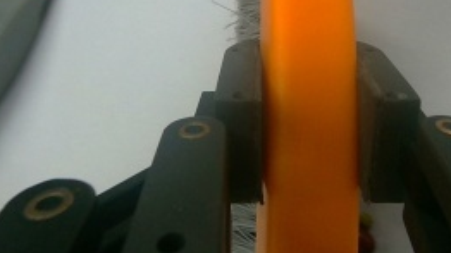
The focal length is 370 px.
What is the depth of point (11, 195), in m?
0.209
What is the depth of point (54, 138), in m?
0.203
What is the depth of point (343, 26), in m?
0.087
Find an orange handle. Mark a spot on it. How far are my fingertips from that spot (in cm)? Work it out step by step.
Where the fingertips would meet: at (302, 104), depth: about 11.2 cm
Orange handle: at (307, 217), depth: about 8.3 cm
Ahead = object depth - fingertip depth = 8.3 - 11.2 = -2.9 cm
Right of the fingertips: about -0.1 cm
Down from the fingertips: about 2.3 cm
Straight-line distance = sqrt(ahead^2 + right^2 + down^2) = sqrt((-2.9)^2 + (-0.1)^2 + 2.3^2) = 3.7 cm
